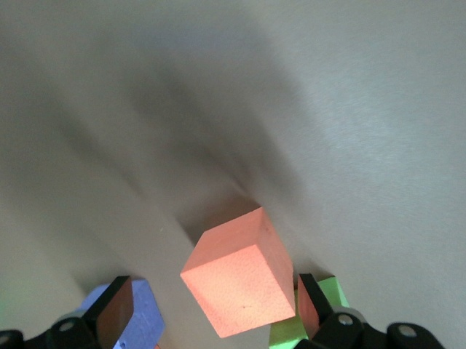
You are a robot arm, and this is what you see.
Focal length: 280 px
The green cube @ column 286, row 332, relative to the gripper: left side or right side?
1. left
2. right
2.
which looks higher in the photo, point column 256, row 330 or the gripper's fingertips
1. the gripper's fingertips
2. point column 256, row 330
1.
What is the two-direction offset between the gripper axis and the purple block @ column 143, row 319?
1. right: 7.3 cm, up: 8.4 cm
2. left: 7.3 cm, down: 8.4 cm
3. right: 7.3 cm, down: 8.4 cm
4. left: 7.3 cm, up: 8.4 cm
2.
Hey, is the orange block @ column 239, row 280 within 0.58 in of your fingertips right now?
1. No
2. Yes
1.
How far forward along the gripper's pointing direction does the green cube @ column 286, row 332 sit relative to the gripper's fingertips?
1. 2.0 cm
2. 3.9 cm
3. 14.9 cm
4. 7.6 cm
2.
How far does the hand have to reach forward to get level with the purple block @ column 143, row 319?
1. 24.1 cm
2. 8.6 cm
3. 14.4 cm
2.
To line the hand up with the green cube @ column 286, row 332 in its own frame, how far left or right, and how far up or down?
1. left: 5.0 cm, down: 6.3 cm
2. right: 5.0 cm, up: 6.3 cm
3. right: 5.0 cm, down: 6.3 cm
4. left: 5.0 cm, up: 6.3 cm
3.
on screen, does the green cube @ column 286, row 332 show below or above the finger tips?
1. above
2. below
2.
